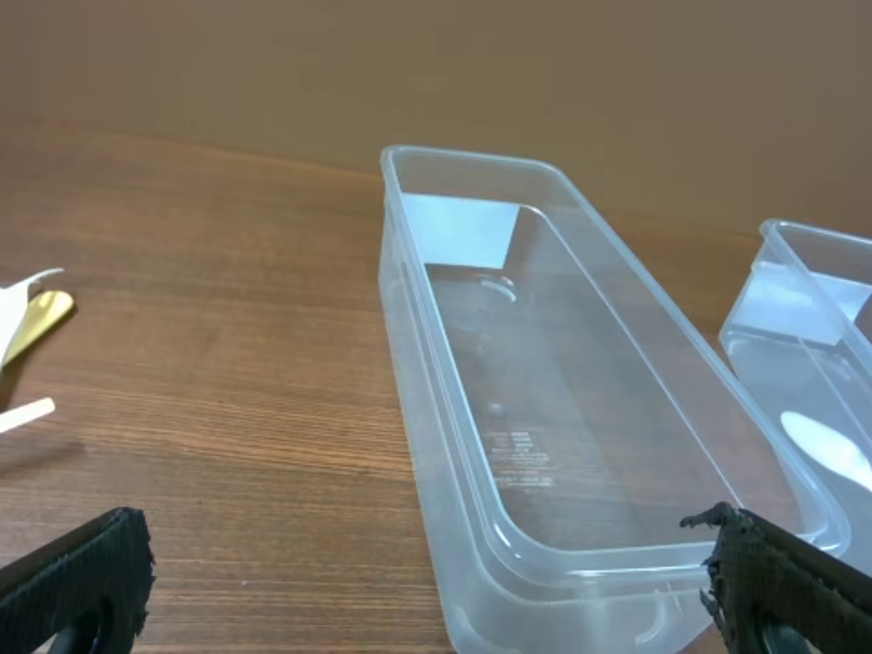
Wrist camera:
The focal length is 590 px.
**Measured only along the gripper's pointing direction, how far away from the fingertips is the white spoon seen at (827, 445)?**
Estimated 0.236 meters.

**Q: lateral offset of the white plastic utensil seen at (8, 306) from the end effector's fingertips.**
Around 0.239 meters left.

**what's the forward distance to the white plastic utensil seen at (8, 306) from the fingertips along the gripper's axis**
Approx. 0.228 meters.

**Which side of the fingers is the white spoon seen at (827, 445) on, and how far over?**
About 0.254 meters right, I think.

